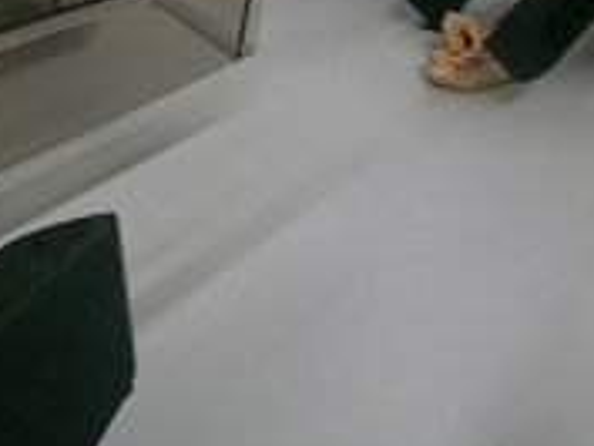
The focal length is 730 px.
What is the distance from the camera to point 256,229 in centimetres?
19.1

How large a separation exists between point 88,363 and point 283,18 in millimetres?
206

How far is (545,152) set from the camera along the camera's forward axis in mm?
232

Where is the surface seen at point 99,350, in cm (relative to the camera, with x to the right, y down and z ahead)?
(-2.0, 1.3, 8.2)

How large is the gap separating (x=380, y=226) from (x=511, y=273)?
0.04 meters

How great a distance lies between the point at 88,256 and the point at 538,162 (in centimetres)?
18.1

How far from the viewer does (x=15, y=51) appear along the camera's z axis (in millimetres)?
131

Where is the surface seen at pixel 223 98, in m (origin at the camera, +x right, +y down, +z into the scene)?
(-0.021, -0.038, 0.227)

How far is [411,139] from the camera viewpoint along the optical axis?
226mm

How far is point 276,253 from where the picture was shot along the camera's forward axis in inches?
7.33

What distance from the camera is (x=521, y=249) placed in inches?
7.82

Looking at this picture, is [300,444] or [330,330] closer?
[300,444]

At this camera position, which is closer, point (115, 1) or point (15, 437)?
point (15, 437)

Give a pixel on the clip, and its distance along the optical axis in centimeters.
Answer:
(464,58), 25.0 centimeters

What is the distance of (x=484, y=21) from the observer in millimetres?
289

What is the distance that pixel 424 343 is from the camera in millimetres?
172

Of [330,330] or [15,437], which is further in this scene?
[330,330]

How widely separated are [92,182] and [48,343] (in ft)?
0.41
